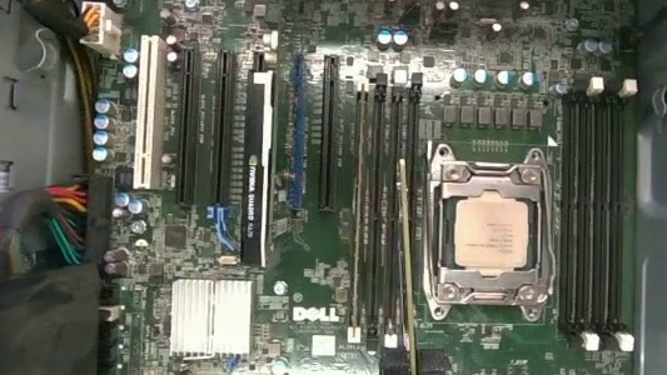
- If the photo were cut along a vertical line running between the CPU socket and the silver heatsink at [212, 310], which piece would hold the CPU socket, the left or right one?
= right
- If the CPU socket and the silver heatsink got mixed up and traded places, where would the silver heatsink sit relative to the CPU socket afterward, left or right?
= right
